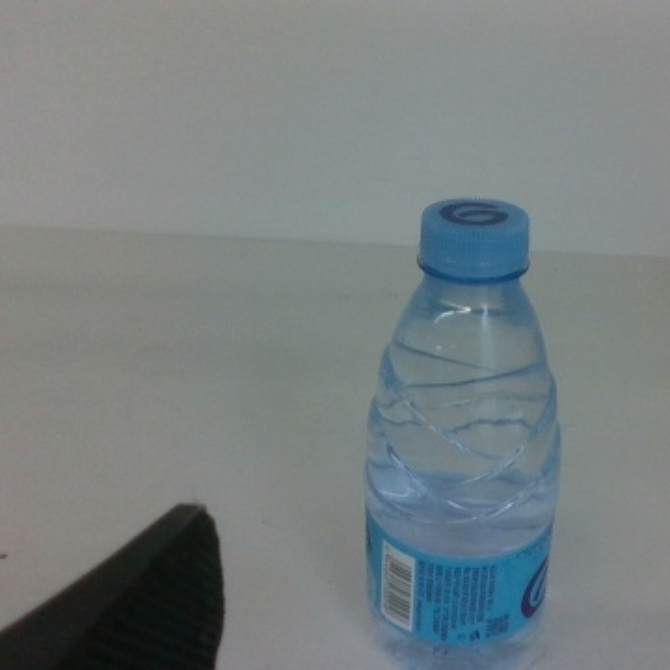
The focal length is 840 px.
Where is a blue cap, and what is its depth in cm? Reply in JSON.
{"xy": [475, 233], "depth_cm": 22.9}
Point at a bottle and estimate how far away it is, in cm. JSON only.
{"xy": [462, 458], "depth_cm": 24.5}
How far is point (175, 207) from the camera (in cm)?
64.1
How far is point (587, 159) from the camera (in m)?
0.62
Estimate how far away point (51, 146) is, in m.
0.62
